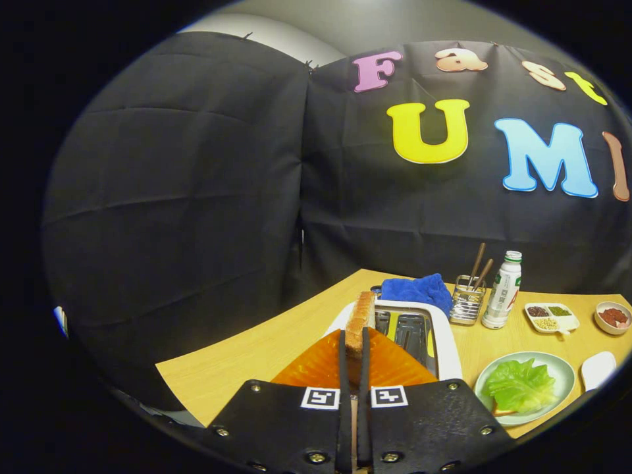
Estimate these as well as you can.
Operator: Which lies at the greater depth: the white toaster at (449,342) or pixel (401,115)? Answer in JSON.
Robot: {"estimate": "pixel (401,115)"}
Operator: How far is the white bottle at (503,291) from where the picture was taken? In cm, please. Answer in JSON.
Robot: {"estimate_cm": 31.0}
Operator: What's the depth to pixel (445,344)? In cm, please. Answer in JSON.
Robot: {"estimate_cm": 13.8}
